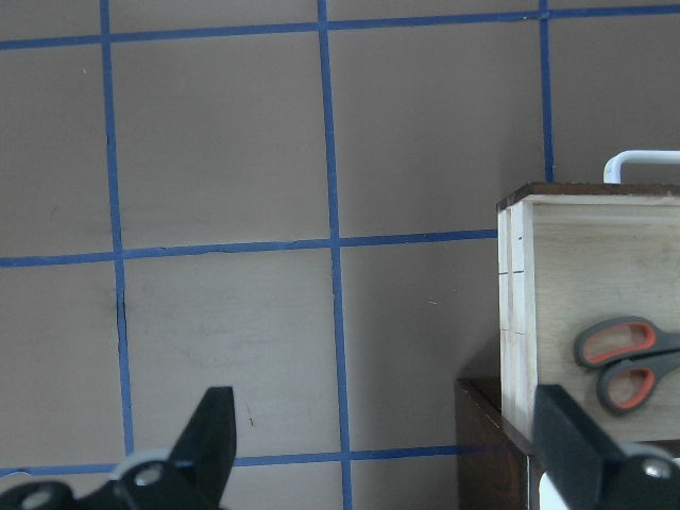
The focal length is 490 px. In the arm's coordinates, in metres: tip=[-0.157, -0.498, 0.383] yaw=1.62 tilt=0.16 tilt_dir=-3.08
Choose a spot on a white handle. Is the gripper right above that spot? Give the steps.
White handle: pixel (629, 156)
Where the gripper would land: (355, 326)
Gap right in the picture ≈ 0.231 m
Gap up in the picture ≈ 0.152 m
Picture right, in the arm's axes = (cos(yaw), sin(yaw)) = (cos(1.62), sin(1.62)) = (-0.049, 0.999)
Picture up, in the arm's axes = (-sin(yaw), cos(yaw)) = (-0.999, -0.049)
Move = gap right × picture right + gap up × picture up = 0.231 × (-0.049, 0.999) + 0.152 × (-0.999, -0.049) = (-0.163, 0.223) m
Target = tip + move = (-0.157, -0.498) + (-0.163, 0.223) = (-0.320, -0.275) m
Length of the move = √((-0.163)² + 0.223²) = 0.276 m
Lined up (within 0.02 m)? 0.276 ≥ 0.02, so no
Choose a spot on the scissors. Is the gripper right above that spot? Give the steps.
Scissors: pixel (633, 353)
Where the gripper would land: (355, 326)
Gap right in the picture ≈ 0.232 m
Gap up in the picture ≈ -0.014 m
Picture right, in the arm's axes = (cos(yaw), sin(yaw)) = (cos(1.62), sin(1.62)) = (-0.049, 0.999)
Picture up, in the arm's axes = (-sin(yaw), cos(yaw)) = (-0.999, -0.049)
Move = gap right × picture right + gap up × picture up = 0.232 × (-0.049, 0.999) + (-0.014) × (-0.999, -0.049) = (0.003, 0.232) m
Target = tip + move = (-0.157, -0.498) + (0.003, 0.232) = (-0.154, -0.266) m
Length of the move = √(0.003² + 0.232²) = 0.232 m
Lined up (within 0.02 m)? 0.232 ≥ 0.02, so no
